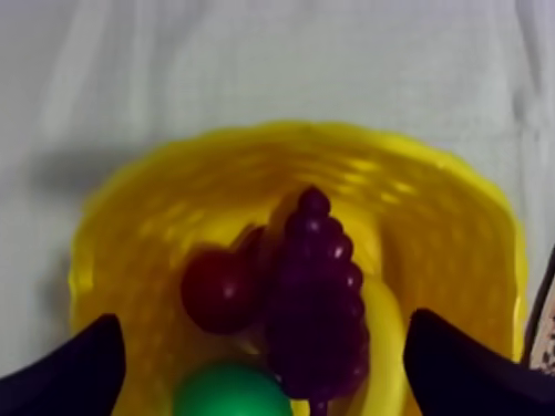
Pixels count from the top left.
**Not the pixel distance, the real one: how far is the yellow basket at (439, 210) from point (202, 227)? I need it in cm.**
12.5 cm

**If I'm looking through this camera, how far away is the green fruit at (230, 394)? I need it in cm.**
20.2 cm

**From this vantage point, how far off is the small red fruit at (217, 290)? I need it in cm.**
21.5 cm

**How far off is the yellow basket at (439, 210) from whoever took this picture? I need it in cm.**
19.8 cm

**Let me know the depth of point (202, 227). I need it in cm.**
23.2 cm

